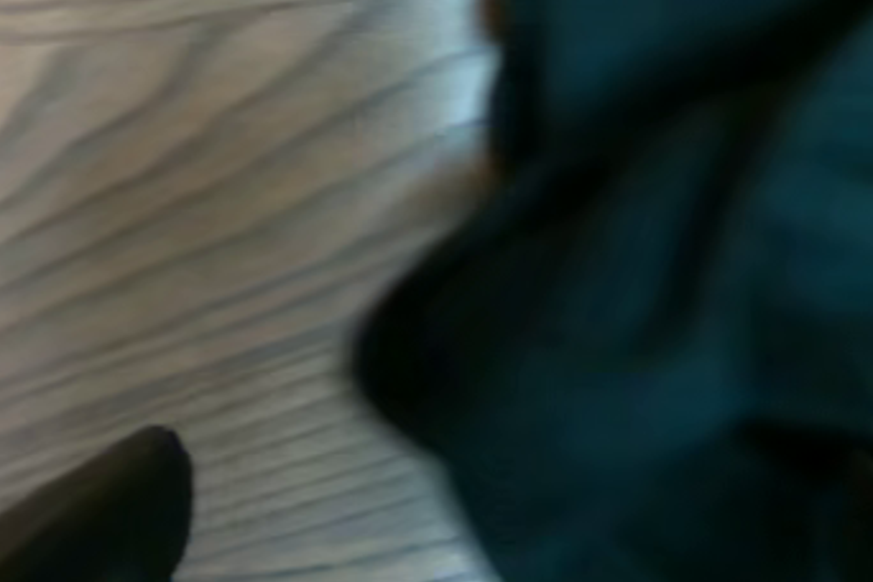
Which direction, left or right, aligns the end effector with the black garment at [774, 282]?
Right, no doubt.
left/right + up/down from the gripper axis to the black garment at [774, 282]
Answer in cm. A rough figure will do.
You'd move 6 centimeters right and 3 centimeters down.
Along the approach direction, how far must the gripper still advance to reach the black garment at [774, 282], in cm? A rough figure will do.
8 centimeters.
